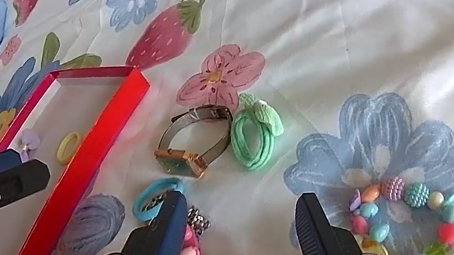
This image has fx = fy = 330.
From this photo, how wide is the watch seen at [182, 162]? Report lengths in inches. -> 2.6
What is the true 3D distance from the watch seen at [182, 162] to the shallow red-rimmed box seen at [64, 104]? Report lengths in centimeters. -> 25.6
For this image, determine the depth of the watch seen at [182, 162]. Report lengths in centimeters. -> 22.3
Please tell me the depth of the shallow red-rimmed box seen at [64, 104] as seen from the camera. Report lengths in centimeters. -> 38.8
